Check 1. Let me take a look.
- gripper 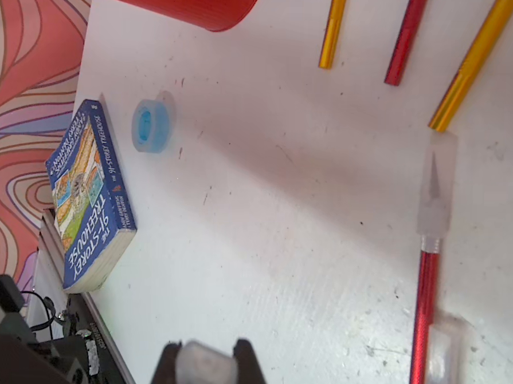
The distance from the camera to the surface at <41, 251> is 667 millimeters.
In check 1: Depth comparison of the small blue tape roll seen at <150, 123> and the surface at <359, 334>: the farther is the small blue tape roll seen at <150, 123>.
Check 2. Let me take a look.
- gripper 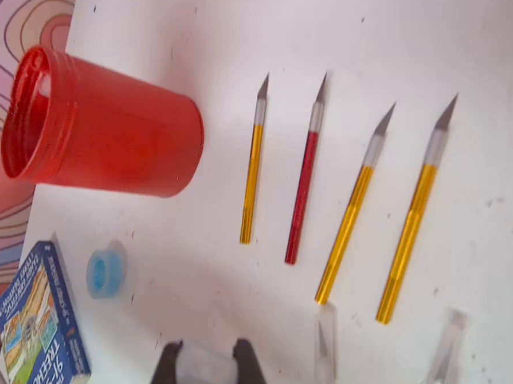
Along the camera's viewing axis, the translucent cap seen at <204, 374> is 82 millimeters out.
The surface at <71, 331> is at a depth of 473 millimeters.
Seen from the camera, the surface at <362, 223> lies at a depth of 275 millimeters.
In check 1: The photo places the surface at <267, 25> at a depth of 281 millimeters.
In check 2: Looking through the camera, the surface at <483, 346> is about 230 millimeters away.
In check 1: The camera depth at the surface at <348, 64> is 234 millimeters.
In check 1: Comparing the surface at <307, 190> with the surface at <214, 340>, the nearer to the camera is the surface at <307, 190>.
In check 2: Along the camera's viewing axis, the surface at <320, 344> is 285 millimeters out.
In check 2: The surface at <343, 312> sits 278 millimeters from the camera.
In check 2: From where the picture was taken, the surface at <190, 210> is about 379 millimeters away.
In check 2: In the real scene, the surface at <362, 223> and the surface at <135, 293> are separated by 263 millimeters, point to point.
